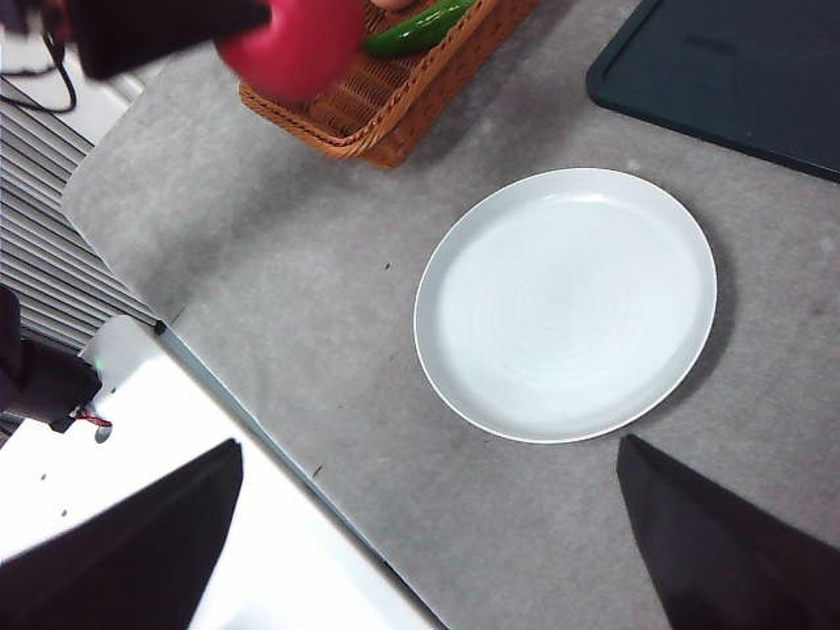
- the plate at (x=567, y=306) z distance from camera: 14.6 inches
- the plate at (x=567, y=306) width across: 7.3 inches
